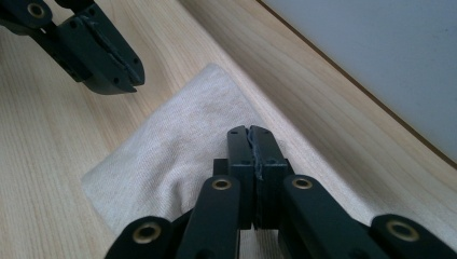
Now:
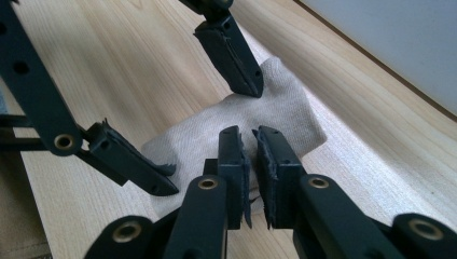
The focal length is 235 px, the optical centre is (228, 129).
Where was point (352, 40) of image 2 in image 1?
[342, 69]
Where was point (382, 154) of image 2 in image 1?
[371, 207]
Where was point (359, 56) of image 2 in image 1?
[349, 87]
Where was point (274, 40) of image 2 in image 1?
[255, 64]
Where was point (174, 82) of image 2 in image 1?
[141, 109]
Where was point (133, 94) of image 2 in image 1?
[94, 120]
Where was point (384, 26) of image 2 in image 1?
[376, 58]
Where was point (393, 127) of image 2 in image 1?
[386, 174]
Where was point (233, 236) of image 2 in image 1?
out of view
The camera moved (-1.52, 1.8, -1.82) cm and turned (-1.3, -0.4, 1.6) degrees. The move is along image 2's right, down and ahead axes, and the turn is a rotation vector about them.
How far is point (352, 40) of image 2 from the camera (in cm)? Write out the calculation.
Same point in image 1: (342, 69)
Lens distortion: small
Corrected for the turn = (342, 69) rotated by (1.3, 0.4, -1.6) degrees = (343, 60)
Disparity in y = 60 - 40 = 20 px
Pixels from centre = 60 - 129 = -69 px
Depth = (focal length * move down - pixels from centre * move ahead) / disparity = (235 * 1.8 - (-69) * (-1.82)) / 20 = (423 - 125.58) / 20 = 297.42 / 20 = 14.9 cm
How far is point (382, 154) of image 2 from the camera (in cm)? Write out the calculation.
Same point in image 1: (371, 207)
Lens distortion: small
Corrected for the turn = (371, 207) rotated by (1.3, 0.4, -1.6) degrees = (374, 197)
Disparity in y = 197 - 154 = 43 px
Pixels from centre = 197 - 129 = 68 px
Depth = (focal length * move down - pixels from centre * move ahead) / disparity = (235 * 1.8 - 68 * (-1.82)) / 43 = (423 - (-123.76)) / 43 = 546.76 / 43 = 12.7 cm
